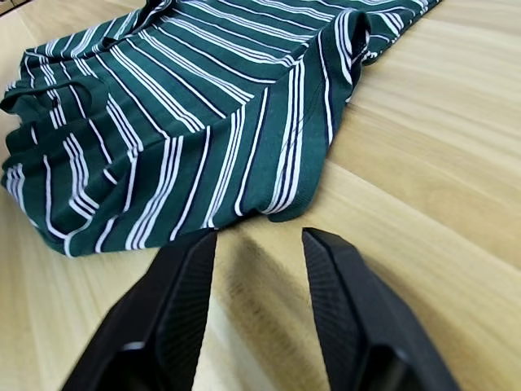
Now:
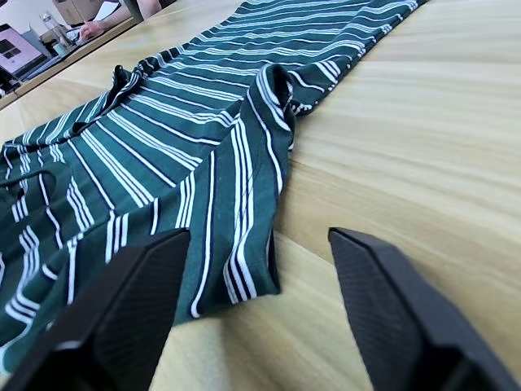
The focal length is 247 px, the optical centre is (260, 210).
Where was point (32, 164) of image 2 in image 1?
[58, 76]
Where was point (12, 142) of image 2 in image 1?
[34, 50]
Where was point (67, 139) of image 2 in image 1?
[96, 54]
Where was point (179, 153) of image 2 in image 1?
[229, 86]
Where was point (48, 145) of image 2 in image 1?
[73, 58]
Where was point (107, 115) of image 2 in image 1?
[138, 34]
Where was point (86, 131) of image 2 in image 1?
[116, 48]
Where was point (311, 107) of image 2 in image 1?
[376, 56]
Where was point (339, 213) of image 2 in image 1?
[396, 154]
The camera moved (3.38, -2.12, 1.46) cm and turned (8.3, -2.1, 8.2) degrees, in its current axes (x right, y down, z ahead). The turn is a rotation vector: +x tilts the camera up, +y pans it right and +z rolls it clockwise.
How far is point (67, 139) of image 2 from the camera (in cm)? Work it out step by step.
Match in image 1: (96, 54)
Lens distortion: small
Corrected for the turn = (96, 54) rotated by (-8.3, 2.1, -8.2) degrees = (103, 124)
Parallax in x = 103 - 67 = 36 px
Pixels from centre = 103 - 260 = -157 px
Depth = (focal length · move right - pixels from centre · move ahead) / parallax = (247 · 3.38 - (-157) · 1.46) / 36 = (834.86 - (-229.22)) / 36 = 1064.08 / 36 = 29.6 cm
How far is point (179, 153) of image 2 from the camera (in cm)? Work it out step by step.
Match in image 1: (229, 86)
Lens distortion: small
Corrected for the turn = (229, 86) rotated by (-8.3, 2.1, -8.2) degrees = (226, 133)
Parallax in x = 226 - 179 = 47 px
Pixels from centre = 226 - 260 = -34 px
Depth = (focal length · move right - pixels from centre · move ahead) / parallax = (247 · 3.38 - (-34) · 1.46) / 47 = (834.86 - (-49.64)) / 47 = 884.5 / 47 = 18.8 cm
